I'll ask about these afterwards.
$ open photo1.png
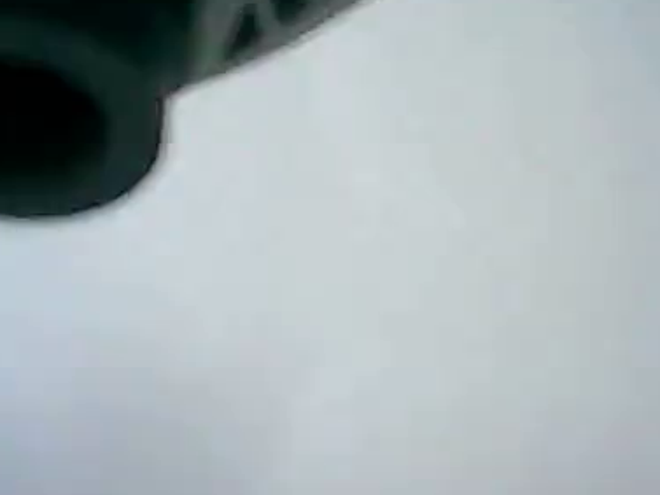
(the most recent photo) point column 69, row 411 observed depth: 20.2 centimeters.
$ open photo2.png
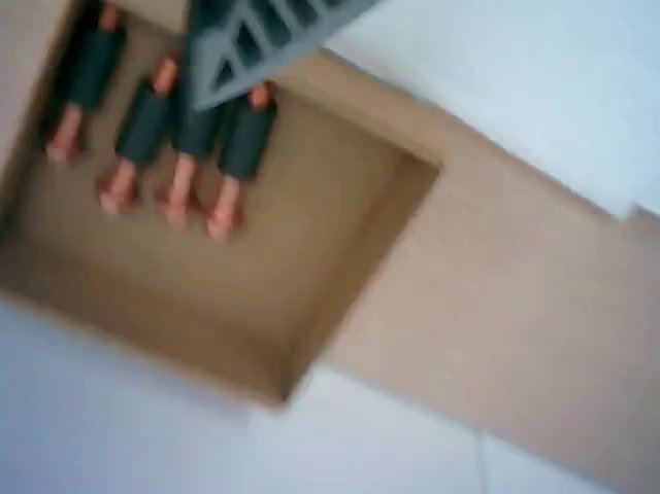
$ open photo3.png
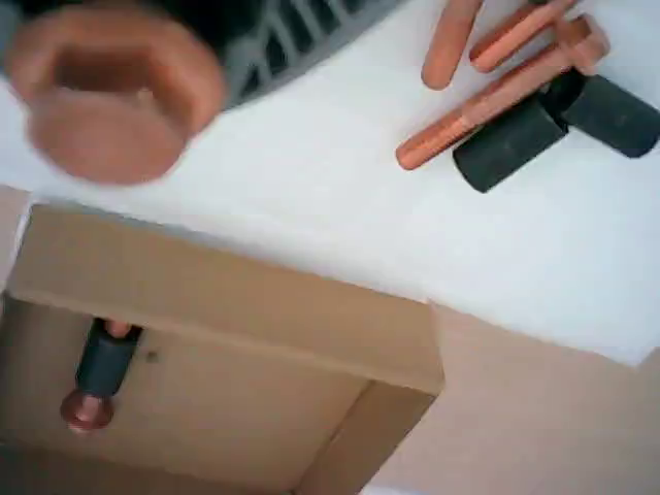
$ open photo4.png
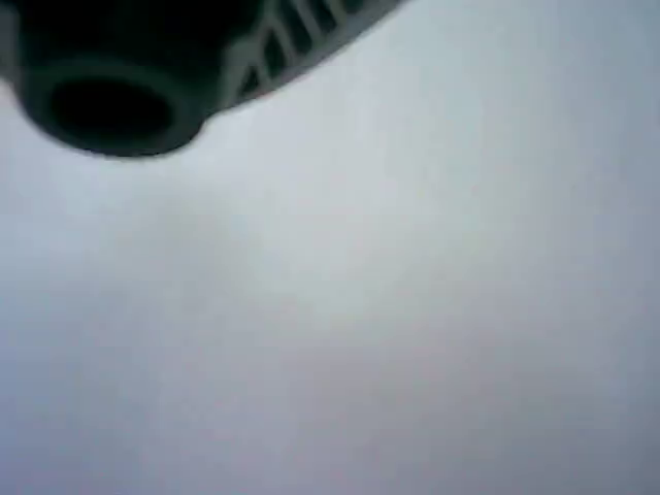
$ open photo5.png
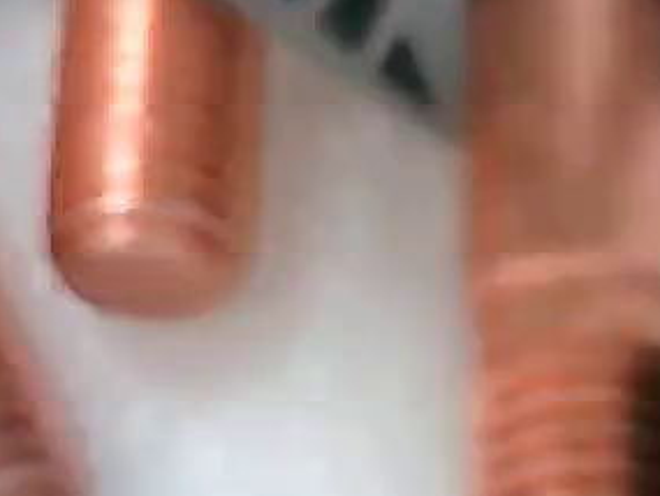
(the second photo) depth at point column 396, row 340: 34.9 centimeters.
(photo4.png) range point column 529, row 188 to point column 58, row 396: 20.7 centimeters.
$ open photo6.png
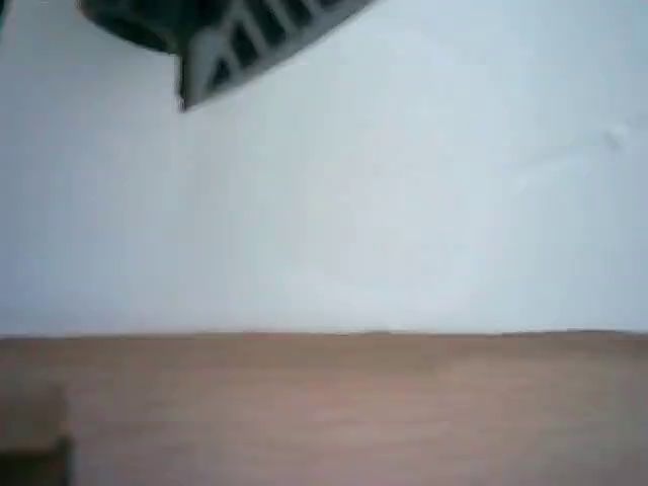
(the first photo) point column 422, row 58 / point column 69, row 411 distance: 12.2 centimeters.
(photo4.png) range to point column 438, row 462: 20.3 centimeters.
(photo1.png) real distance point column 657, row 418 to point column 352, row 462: 7.6 centimeters.
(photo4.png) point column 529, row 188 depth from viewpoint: 17.1 centimeters.
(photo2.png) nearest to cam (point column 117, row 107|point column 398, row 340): Point column 117, row 107.
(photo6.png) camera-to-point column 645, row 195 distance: 14.7 centimeters.
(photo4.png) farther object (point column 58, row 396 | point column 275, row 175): Point column 58, row 396.
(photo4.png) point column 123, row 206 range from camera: 17.6 centimeters.
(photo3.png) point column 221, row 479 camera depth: 25.2 centimeters.
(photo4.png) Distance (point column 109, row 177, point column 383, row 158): 10.1 centimeters.
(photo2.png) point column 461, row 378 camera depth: 35.9 centimeters.
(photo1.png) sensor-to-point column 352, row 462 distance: 20.0 centimeters.
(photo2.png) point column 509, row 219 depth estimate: 32.4 centimeters.
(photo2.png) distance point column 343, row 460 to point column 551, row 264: 21.3 centimeters.
